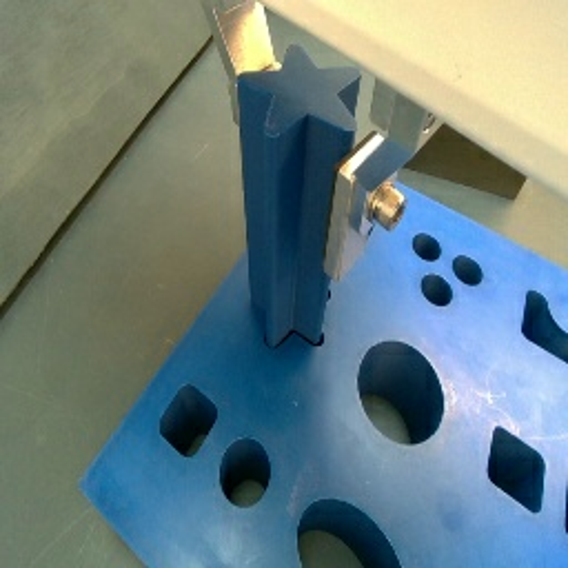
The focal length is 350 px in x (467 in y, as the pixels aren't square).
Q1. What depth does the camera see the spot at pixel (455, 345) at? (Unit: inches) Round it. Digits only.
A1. 8

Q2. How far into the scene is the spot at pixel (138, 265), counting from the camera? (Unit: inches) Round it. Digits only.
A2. 11

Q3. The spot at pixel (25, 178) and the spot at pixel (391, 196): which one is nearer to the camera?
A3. spot at pixel (391, 196)

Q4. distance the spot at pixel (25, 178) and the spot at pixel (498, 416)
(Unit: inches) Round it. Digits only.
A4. 14

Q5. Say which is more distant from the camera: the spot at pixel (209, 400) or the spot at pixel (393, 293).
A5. spot at pixel (393, 293)

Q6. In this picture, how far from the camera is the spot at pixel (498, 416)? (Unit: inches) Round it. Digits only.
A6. 7

